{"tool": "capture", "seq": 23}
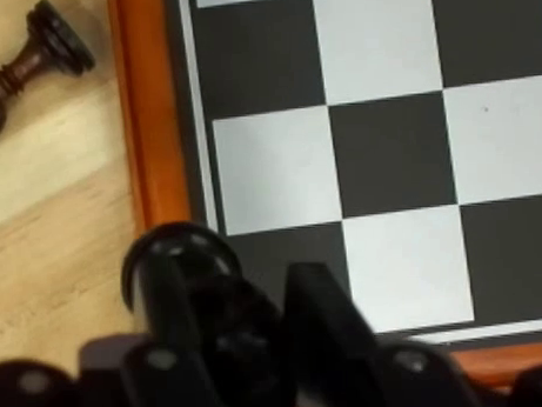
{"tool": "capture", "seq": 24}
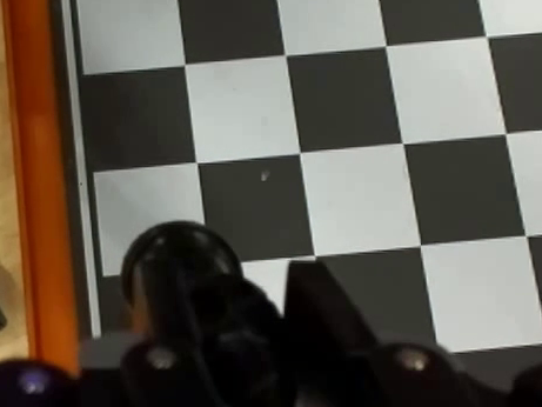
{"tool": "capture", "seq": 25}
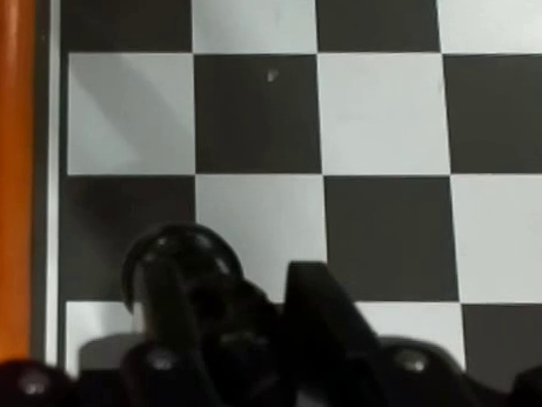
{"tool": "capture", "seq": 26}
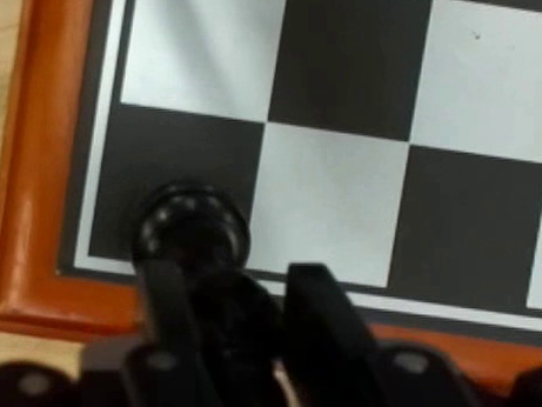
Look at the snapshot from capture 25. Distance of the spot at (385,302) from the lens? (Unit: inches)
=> about 11 inches
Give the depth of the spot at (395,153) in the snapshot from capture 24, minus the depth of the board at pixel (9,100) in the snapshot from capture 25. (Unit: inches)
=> 3 inches
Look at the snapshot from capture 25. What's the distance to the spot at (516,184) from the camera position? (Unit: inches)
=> about 11 inches
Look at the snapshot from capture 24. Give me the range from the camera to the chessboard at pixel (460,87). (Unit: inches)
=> about 14 inches
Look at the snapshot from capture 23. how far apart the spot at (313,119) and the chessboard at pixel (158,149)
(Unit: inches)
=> about 2 inches
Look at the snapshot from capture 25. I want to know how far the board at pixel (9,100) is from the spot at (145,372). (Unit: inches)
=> about 7 inches
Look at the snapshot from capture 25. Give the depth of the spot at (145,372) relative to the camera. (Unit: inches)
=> about 5 inches
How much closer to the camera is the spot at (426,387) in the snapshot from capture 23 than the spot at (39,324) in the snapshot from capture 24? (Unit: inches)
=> 7 inches
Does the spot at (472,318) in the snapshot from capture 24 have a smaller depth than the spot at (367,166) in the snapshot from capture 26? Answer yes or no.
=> no
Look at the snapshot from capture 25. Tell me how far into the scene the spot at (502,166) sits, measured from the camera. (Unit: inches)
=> about 11 inches
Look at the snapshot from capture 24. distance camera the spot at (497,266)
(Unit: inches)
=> about 14 inches
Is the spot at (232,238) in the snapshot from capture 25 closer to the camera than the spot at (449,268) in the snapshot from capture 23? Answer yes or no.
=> yes
